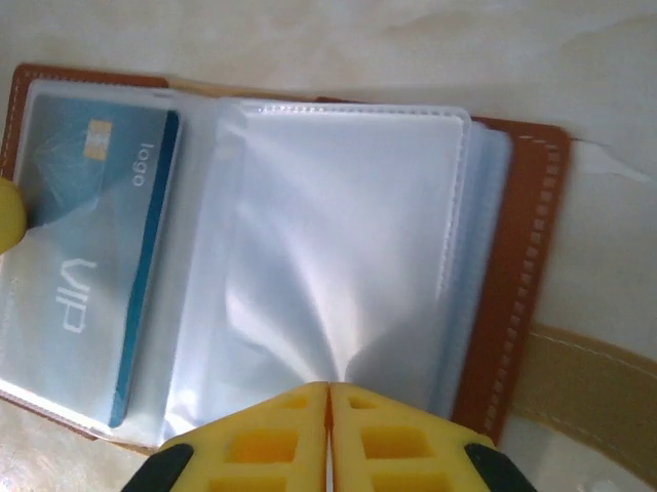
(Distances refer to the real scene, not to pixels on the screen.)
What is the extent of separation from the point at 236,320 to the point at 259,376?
0.01 metres

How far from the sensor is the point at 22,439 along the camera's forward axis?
0.13 metres

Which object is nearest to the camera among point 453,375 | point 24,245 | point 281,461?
point 281,461

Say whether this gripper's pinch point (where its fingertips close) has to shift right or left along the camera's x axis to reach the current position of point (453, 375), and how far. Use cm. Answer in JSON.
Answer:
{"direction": "right", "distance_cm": 2.8}

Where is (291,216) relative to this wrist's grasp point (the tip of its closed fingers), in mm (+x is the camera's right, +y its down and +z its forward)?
(-10, -43, 3)

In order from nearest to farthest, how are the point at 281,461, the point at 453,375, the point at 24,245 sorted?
1. the point at 281,461
2. the point at 453,375
3. the point at 24,245

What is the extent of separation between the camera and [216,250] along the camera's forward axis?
103mm

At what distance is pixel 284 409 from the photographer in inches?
2.99

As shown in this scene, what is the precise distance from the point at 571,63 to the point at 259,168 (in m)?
0.07

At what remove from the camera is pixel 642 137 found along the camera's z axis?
0.08m

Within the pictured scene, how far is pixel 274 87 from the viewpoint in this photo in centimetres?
10.5

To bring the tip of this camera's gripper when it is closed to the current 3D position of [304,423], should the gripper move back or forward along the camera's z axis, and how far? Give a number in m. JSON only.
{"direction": "back", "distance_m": 0.023}

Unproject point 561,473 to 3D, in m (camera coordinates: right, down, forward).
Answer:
(0.051, 0.049, 0.087)

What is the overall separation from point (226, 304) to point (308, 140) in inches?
1.78

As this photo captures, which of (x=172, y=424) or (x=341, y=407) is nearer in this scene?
(x=341, y=407)

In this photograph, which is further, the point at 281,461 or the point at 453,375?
the point at 453,375

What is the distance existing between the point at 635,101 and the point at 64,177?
14.3 centimetres

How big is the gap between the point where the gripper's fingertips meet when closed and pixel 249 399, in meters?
0.02

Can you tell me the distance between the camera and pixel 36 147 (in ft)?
0.39

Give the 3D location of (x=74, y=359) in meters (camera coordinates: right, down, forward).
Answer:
(-0.072, 0.031, 0.114)

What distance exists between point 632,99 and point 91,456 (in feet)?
0.56

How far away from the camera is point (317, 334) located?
0.09m

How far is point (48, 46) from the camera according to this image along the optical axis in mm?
126

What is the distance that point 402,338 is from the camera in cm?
8.9

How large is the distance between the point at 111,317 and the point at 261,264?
4.8 cm

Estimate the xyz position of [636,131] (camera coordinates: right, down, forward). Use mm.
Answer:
(64, -25, 83)
